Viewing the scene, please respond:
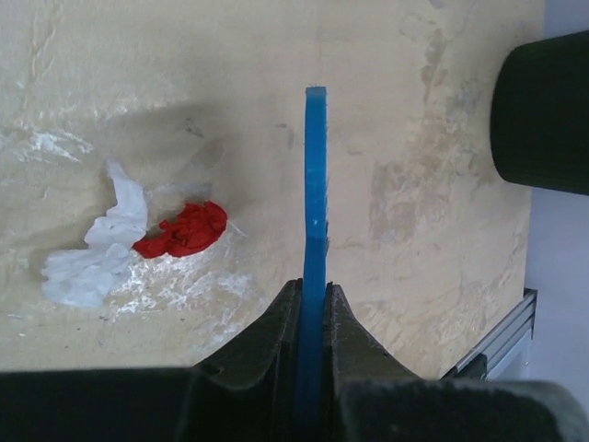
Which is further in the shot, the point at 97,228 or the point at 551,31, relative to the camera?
the point at 551,31

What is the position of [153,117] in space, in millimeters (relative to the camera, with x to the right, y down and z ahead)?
(-76, -56, 225)

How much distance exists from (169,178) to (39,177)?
62mm

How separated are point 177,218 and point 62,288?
6.8 cm

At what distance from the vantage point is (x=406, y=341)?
42.6 centimetres

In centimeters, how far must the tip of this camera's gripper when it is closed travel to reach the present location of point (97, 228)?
12.4

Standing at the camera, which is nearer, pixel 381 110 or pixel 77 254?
pixel 77 254

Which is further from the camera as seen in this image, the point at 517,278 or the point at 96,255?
the point at 517,278

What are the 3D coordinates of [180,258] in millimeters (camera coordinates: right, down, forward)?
(-68, 23, 248)

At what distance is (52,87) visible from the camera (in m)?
0.20

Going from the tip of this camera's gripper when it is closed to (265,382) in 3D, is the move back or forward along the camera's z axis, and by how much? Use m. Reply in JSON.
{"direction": "back", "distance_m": 0.084}

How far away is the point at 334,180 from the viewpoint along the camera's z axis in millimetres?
318

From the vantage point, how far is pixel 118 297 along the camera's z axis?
22.9cm

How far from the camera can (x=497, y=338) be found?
58.7 cm

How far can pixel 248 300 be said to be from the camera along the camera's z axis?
284 millimetres

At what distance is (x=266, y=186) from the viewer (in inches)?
10.95

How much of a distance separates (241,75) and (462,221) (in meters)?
0.33

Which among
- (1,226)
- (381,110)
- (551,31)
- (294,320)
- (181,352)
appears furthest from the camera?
(551,31)

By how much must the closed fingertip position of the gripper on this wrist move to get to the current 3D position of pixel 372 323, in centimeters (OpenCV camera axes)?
(6.9, 7.5, 23.3)

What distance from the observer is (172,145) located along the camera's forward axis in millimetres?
234

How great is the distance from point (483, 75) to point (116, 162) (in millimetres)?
411

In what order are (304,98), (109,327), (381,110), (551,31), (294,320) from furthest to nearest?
(551,31) > (381,110) > (304,98) > (109,327) > (294,320)

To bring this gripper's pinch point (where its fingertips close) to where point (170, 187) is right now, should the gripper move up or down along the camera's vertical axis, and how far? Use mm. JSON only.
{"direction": "up", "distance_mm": 45}

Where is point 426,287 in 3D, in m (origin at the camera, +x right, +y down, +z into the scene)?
(0.150, 0.076, 0.435)

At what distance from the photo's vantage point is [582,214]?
570 mm

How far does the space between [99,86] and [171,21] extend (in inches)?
2.10

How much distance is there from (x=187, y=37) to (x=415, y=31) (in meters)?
0.22
